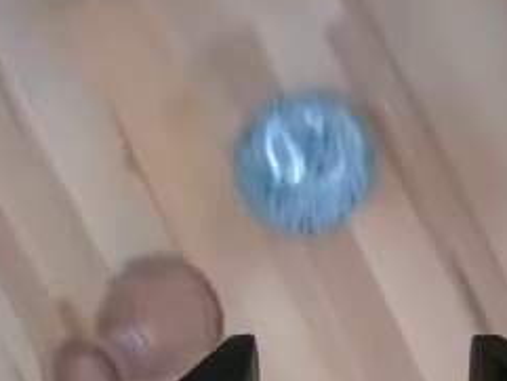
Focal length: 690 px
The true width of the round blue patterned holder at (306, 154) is 2.5 inches.
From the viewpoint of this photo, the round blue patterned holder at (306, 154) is 11.7 inches away.
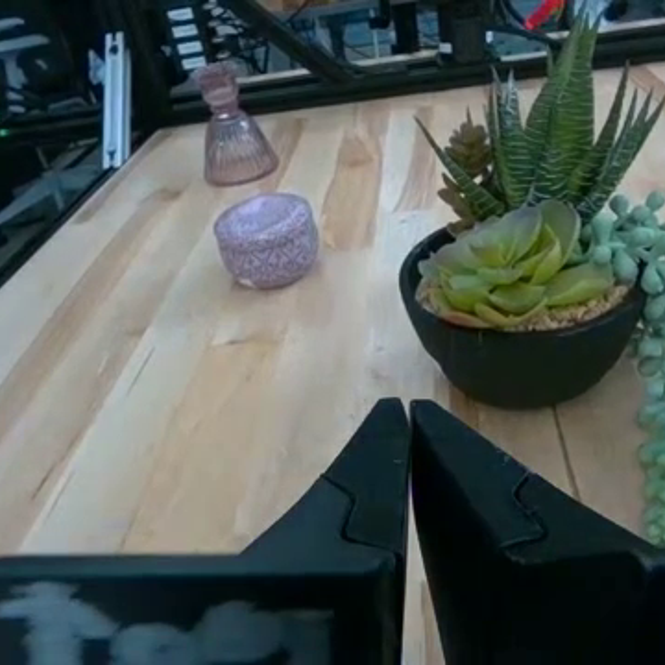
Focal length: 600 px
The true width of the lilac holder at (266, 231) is 2.3 inches.
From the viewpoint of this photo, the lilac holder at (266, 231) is 13.9 inches away.
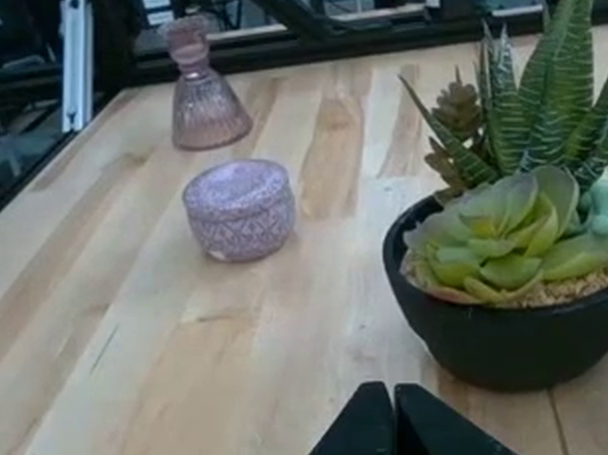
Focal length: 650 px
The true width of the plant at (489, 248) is 2.3 inches.
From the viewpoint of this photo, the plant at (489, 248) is 8.7 inches away.
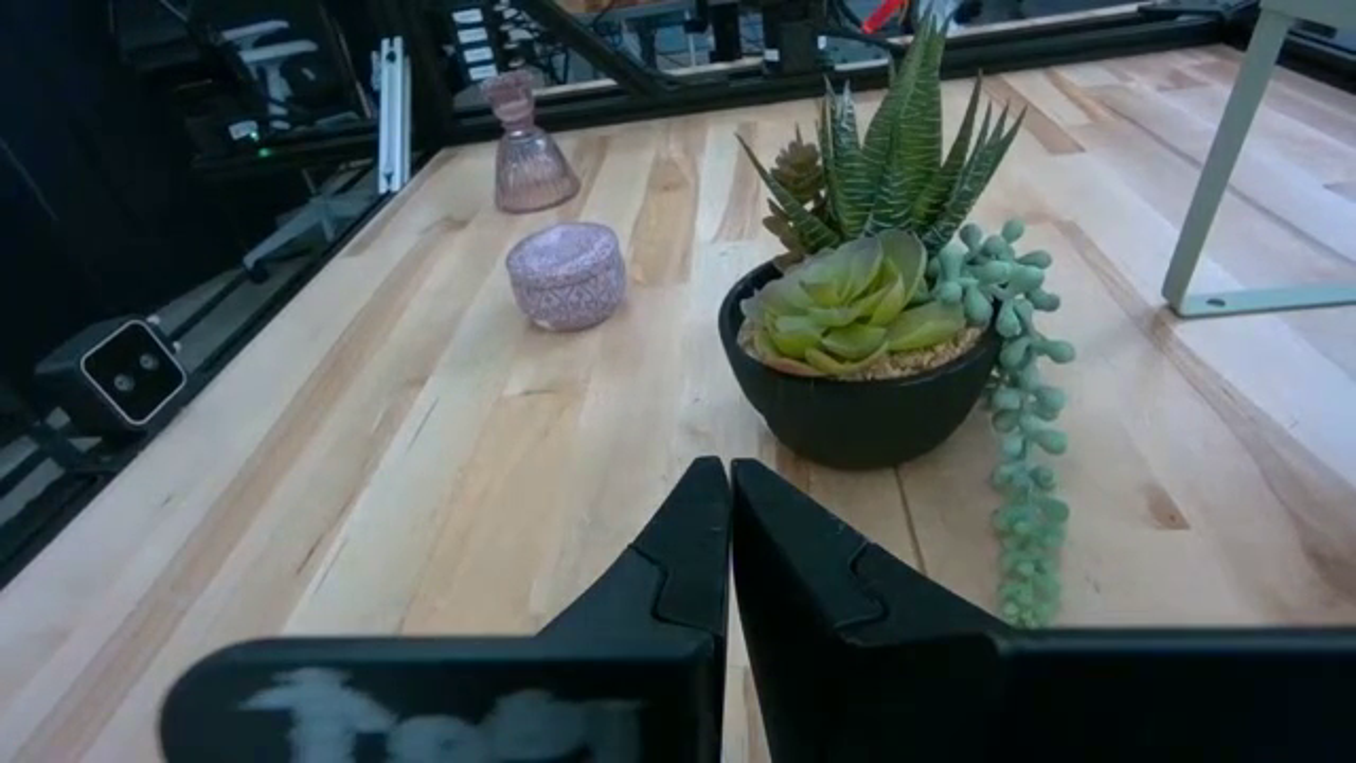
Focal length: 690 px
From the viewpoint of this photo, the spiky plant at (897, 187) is 9.6 inches away.
